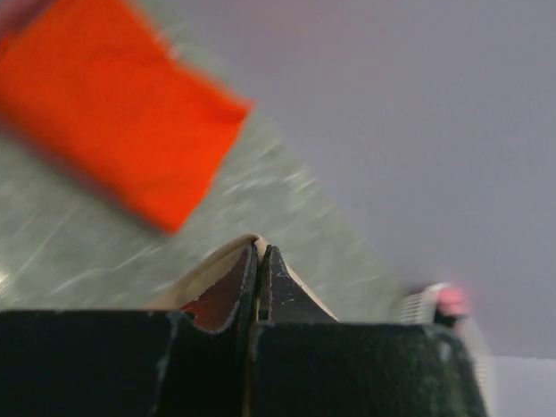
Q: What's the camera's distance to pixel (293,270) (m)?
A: 0.575 m
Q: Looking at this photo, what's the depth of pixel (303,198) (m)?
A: 0.636 m
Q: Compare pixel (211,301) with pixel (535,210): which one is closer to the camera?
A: Pixel (211,301)
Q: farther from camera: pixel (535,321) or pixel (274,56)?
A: Pixel (535,321)
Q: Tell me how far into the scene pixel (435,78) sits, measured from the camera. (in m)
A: 0.453 m
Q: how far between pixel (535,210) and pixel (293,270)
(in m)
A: 0.391 m
